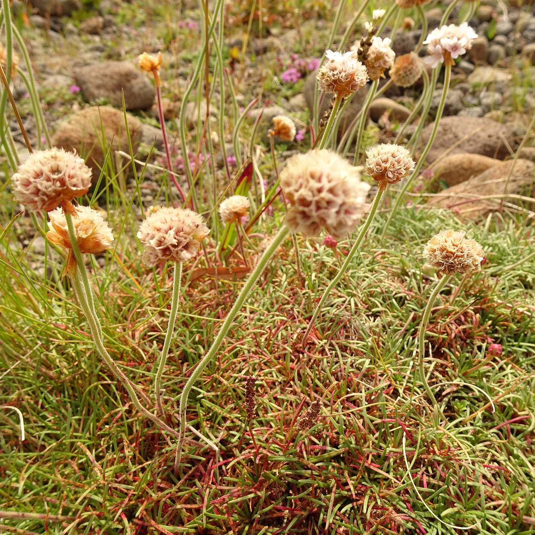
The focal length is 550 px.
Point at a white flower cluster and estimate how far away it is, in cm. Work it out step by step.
Pixel: (449, 43)
Opposite edges: (425, 58), (473, 28)
Apparent size = √((473 - 425)² + (58 - 28)²) = 57 px
True size ≈ 2.2 cm
Depth = focal length · true size / apparent size = 550 · 2.2 / 57 = 21.2 cm
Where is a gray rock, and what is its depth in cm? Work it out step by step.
Pixel: (468, 138)
Opposite edges: (420, 138), (512, 137)
Apparent size = √((512 - 420)² + (138 - 137)²) = 92 px
True size ≈ 7.6 cm
Depth = focal length · true size / apparent size = 550 · 7.6 / 92 = 45.4 cm
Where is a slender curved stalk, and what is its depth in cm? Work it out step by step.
Pixel: (224, 334)
Opposite edges: (174, 471), (283, 224)
Apparent size = √((283 - 174)² + (471 - 224)²) = 270 px
True size ≈ 7.0 cm
Depth = focal length · true size / apparent size = 550 · 7.0 / 270 = 14.3 cm
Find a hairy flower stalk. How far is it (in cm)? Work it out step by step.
Pixel: (94, 321)
Opposite edges: (66, 211), (173, 435)
Apparent size = √((173 - 66)² + (435 - 211)²) = 248 px
True size ≈ 6.7 cm
Depth = focal length · true size / apparent size = 550 · 6.7 / 248 = 14.9 cm
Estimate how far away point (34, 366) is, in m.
0.214
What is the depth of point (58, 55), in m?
0.619
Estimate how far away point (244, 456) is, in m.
0.184
